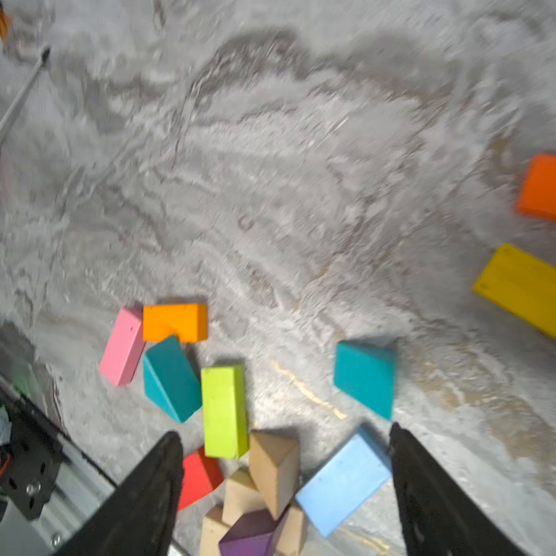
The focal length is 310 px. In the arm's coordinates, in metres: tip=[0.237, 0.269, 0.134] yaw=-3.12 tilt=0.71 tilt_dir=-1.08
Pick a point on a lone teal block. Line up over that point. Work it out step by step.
Lone teal block: at (364, 378)
Spot straight below the gripper: (354, 386)
Gap right in the image ≈ 0.008 m
Gap up in the image ≈ 0.007 m
Image right, in the arm's axes = (cos(yaw), sin(yaw)) = (cos(-3.12), sin(-3.12)) = (-1.000, -0.022)
Image up, in the arm's axes = (-sin(yaw), cos(yaw)) = (0.022, -1.000)
Move = gap right * image right + gap up * image up = 0.008 * (-1.000, -0.022) + 0.007 * (0.022, -1.000) = (-0.008, -0.007) m
Target = tip + move = (0.237, 0.269) + (-0.008, -0.007) = (0.229, 0.262) m
Length of the move = sqrt((-0.008)^2 + (-0.007)^2) = 0.011 m
Lined up already (within 0.02 m)? 0.011 < 0.02, so yes
